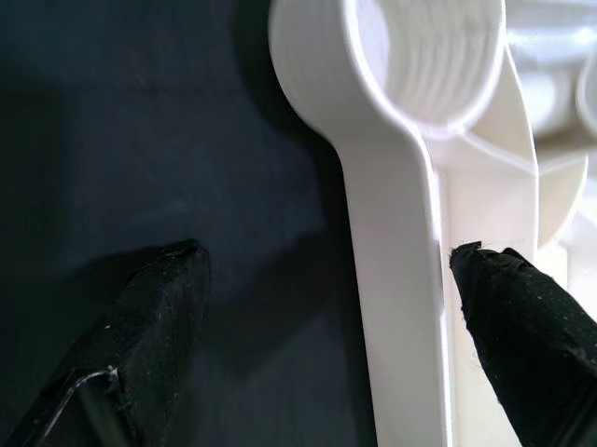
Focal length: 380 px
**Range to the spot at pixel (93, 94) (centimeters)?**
about 9.3 cm

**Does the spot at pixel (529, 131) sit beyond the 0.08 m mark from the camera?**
yes

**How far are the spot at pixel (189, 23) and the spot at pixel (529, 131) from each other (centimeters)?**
about 12.7 cm

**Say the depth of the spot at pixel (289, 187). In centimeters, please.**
about 12.8 cm

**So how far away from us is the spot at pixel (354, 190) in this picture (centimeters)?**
about 11.6 cm

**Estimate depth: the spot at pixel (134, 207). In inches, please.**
about 4.0 in

